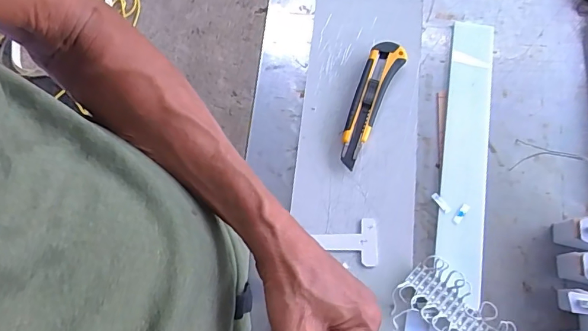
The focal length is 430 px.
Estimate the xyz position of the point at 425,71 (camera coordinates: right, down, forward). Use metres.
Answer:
(0.164, -0.116, 0.530)

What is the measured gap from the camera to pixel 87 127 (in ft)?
0.869

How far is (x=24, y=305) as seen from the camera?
0.209 metres

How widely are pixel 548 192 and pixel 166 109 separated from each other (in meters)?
0.424

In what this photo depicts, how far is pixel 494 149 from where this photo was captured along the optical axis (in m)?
0.500

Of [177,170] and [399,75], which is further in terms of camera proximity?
[399,75]

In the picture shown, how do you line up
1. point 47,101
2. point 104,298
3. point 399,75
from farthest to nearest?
point 399,75
point 47,101
point 104,298

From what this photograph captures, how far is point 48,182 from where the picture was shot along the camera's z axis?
23.3 cm

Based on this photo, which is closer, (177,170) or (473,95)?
(177,170)

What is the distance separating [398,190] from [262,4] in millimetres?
1150

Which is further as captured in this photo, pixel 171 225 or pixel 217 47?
pixel 217 47

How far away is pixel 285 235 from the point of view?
0.962 feet

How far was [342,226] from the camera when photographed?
0.476 meters

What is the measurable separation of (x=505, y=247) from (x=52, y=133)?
445mm

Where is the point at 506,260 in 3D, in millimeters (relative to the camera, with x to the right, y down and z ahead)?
(230, 103, 463)

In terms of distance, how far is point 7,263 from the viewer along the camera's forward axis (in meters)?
0.192

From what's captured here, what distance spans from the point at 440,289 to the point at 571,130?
25.1 cm

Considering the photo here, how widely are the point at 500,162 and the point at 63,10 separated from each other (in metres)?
0.458

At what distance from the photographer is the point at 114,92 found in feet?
1.030

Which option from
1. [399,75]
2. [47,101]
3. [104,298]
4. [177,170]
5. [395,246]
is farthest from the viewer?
[399,75]

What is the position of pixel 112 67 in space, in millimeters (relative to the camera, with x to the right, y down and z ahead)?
(-130, -70, 307)

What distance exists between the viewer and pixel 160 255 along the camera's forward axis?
10.38 inches

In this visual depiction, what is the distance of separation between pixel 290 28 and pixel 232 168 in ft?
1.044
